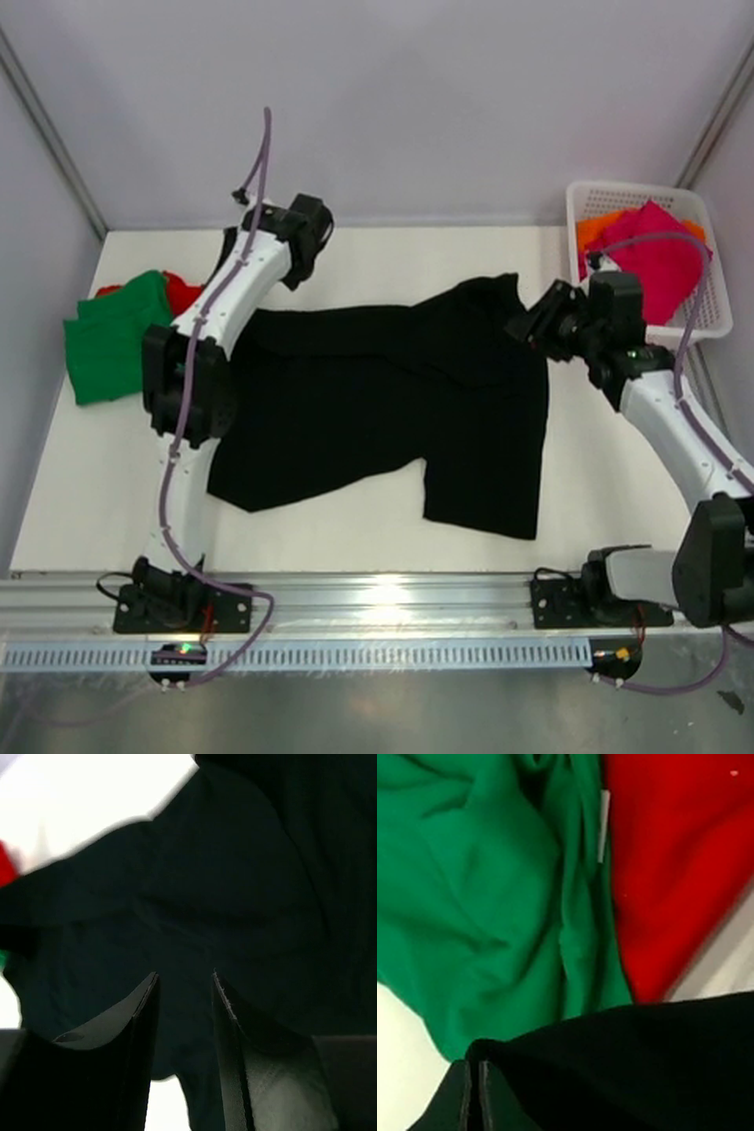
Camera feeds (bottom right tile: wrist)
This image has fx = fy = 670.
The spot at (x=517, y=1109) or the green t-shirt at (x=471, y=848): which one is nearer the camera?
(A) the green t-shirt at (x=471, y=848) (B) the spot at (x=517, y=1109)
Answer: (B) the spot at (x=517, y=1109)
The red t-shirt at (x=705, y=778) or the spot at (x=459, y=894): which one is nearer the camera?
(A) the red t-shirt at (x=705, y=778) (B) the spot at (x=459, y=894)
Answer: (A) the red t-shirt at (x=705, y=778)
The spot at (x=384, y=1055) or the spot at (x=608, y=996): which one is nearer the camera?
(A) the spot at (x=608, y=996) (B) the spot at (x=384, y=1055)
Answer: (A) the spot at (x=608, y=996)
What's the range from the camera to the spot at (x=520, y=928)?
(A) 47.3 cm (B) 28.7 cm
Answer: (B) 28.7 cm
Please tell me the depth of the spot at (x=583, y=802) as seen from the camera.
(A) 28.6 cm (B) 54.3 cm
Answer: (A) 28.6 cm
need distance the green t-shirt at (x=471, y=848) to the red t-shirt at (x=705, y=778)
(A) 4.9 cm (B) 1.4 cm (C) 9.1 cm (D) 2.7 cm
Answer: (C) 9.1 cm
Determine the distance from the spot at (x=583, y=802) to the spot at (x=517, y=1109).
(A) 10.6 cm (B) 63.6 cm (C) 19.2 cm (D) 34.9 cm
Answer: (C) 19.2 cm
